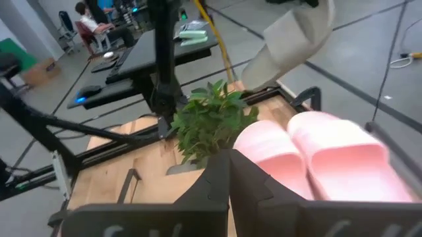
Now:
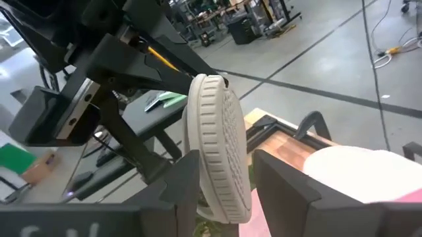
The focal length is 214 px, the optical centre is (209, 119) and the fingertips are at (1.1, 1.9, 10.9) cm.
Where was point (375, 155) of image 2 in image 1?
[340, 122]
